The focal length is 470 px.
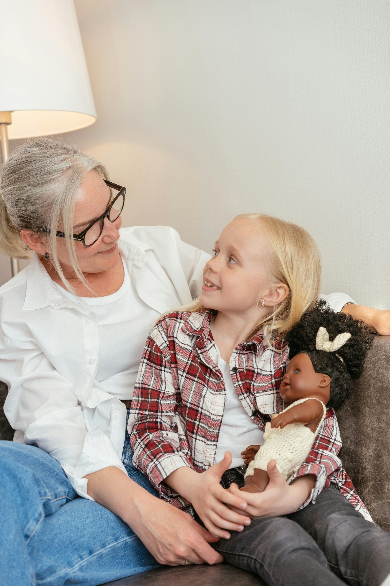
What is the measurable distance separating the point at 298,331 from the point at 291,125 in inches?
26.6

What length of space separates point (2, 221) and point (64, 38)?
27.2 inches

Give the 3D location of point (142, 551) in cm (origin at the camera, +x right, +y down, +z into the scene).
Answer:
(-10, 50, 91)

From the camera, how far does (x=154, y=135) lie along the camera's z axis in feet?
5.57

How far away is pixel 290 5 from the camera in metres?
1.31

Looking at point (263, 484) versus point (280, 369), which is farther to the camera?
point (280, 369)

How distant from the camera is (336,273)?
4.37 feet

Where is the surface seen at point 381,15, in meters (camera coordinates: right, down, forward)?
(0.46, -0.69, 1.17)

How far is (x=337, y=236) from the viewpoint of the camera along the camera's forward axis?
1.31 m

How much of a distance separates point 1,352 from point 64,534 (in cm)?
46

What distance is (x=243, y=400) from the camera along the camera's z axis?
100 centimetres

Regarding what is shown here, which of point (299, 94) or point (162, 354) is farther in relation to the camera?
point (299, 94)

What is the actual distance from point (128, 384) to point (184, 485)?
34 cm

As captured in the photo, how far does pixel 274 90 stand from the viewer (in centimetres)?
138

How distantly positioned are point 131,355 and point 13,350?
28 cm

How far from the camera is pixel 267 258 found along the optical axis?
1.03m

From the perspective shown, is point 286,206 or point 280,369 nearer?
point 280,369

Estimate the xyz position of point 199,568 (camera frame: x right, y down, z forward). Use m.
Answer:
(0.01, 0.49, 0.84)

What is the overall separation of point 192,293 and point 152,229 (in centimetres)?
21

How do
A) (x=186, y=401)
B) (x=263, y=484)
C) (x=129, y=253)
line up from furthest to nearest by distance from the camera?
(x=129, y=253)
(x=186, y=401)
(x=263, y=484)

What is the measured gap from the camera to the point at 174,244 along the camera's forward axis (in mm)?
1311

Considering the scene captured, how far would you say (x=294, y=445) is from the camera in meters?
0.83

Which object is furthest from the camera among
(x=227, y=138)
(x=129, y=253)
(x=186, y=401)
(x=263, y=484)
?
(x=227, y=138)
